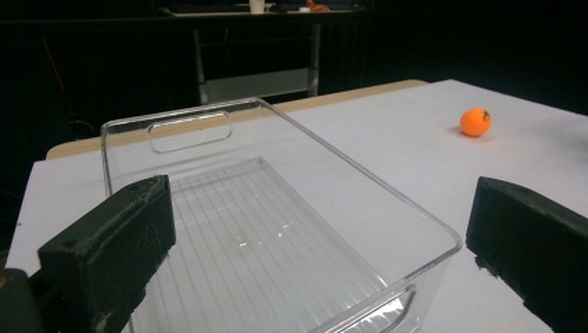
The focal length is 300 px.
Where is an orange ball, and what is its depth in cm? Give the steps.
Location: (476, 120)
Opposite edges: (476, 107), (476, 136)
Span in pixels = 136 − 107 = 29 px
True span ≈ 4.2 cm
Depth = focal length × true span ÷ span in pixels = 300 × 4.2 ÷ 29 = 43.4 cm
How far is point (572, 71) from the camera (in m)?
0.619
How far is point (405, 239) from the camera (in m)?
0.195
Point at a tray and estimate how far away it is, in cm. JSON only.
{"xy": [309, 253], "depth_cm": 24.9}
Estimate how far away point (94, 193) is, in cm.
31.5
